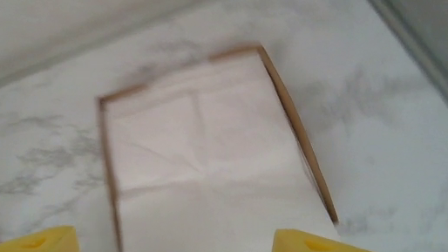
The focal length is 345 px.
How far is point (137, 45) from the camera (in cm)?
51.0
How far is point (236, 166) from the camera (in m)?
0.359
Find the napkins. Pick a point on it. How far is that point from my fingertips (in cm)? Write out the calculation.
Where the fingertips would meet: pixel (174, 243), depth ≈ 9.3 cm
Napkins: pixel (208, 171), depth ≈ 36.3 cm
Forward = object depth - fingertip depth = 36.3 - 9.3 = 27.0 cm
Right of the fingertips ≈ 3.7 cm
Down from the fingertips ≈ 2.6 cm
Straight-line distance = √(forward² + right² + down²) = √(27.0² + 3.7² + 2.6²) = 27.4 cm
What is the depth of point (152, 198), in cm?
36.1
